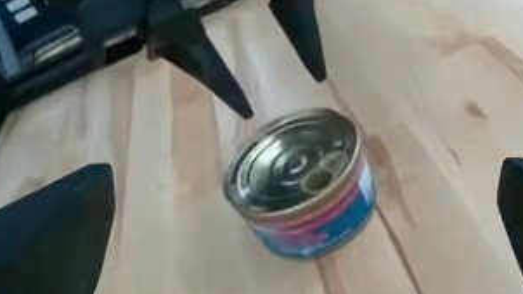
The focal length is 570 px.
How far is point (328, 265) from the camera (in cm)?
31.3
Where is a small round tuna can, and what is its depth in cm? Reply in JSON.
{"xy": [298, 180], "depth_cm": 31.4}
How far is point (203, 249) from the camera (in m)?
0.364
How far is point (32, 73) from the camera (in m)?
0.742
